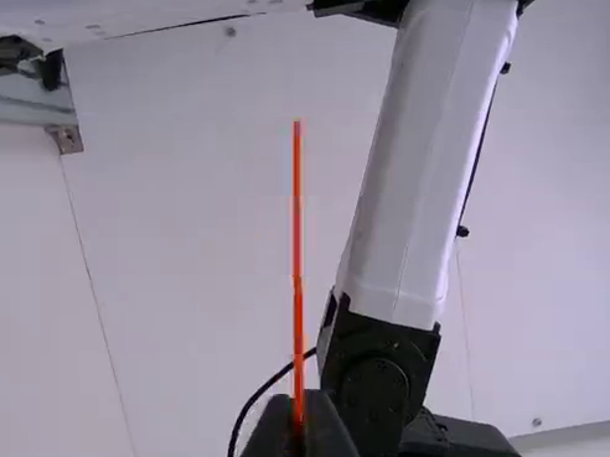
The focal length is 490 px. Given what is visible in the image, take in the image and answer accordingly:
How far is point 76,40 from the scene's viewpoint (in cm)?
28.1

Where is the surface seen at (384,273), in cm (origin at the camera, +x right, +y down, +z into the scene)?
(4.2, 2.3, 25.4)

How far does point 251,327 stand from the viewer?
0.809m

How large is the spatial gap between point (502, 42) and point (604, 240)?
27.35 inches

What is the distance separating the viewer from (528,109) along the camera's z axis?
30.32 inches

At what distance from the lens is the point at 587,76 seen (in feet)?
2.513

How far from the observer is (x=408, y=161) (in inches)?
9.95

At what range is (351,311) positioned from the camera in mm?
252

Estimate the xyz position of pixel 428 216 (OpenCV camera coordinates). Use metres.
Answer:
(0.064, -0.006, 0.254)

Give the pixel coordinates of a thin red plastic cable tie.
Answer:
[296,260]

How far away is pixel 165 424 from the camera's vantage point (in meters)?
0.830

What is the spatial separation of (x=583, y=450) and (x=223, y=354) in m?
0.640

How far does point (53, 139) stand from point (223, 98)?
26.5 cm

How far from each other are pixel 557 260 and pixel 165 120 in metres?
0.675

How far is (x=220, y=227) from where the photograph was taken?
782 mm

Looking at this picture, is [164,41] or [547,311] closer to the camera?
[164,41]

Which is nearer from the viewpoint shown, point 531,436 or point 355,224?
point 355,224

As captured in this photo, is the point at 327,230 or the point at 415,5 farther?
the point at 327,230
